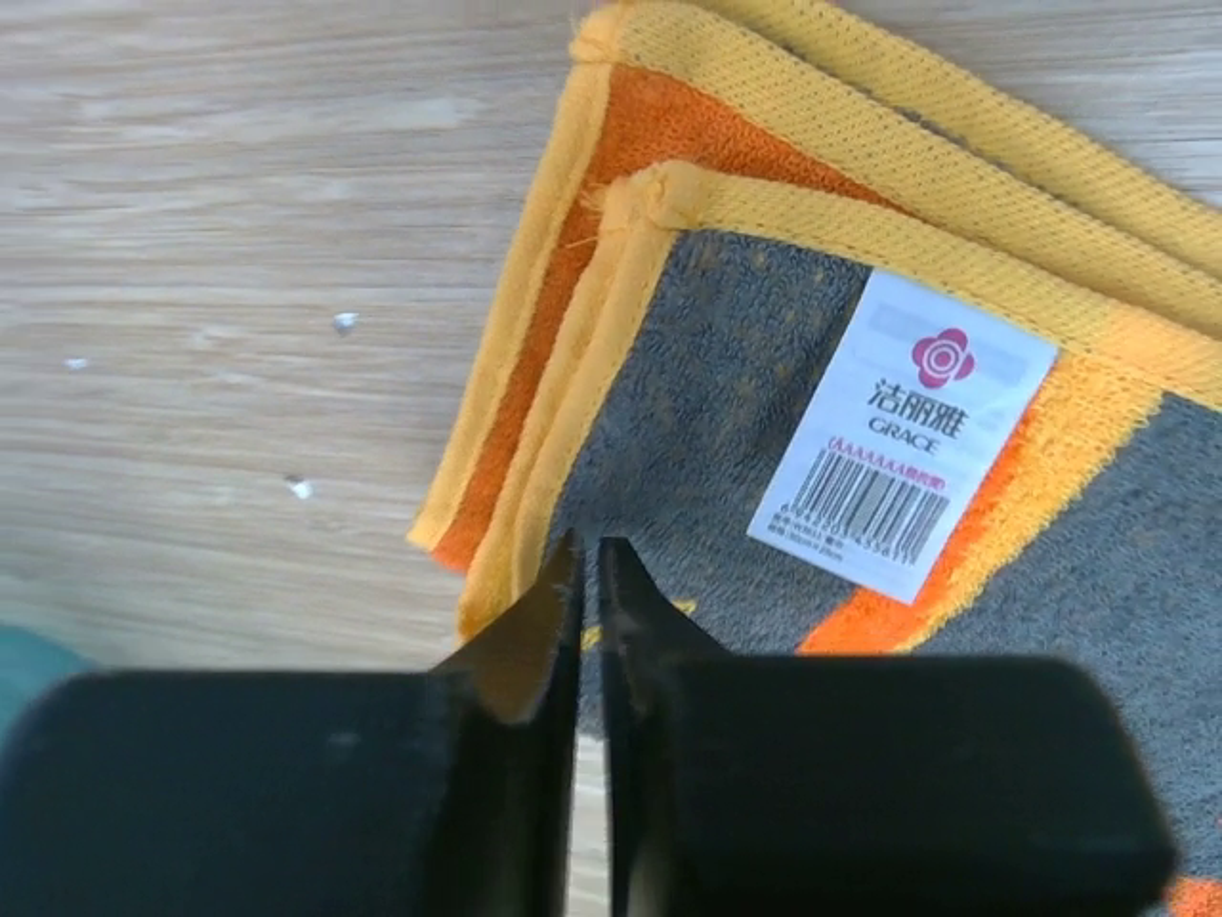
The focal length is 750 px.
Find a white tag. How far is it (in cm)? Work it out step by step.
Location: (930, 381)
Edge pixels: (837, 574), (967, 308)
Span in the image = √((967 − 837)² + (574 − 308)²) = 296 px
Actual span ≈ 4.8 cm
Depth = focal length × actual span / span in the image = 750 × 4.8 / 296 = 12.2 cm
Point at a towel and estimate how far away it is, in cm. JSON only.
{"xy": [673, 81], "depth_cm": 11.1}
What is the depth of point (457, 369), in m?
0.157
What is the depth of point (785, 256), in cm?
11.5
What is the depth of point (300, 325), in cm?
16.1
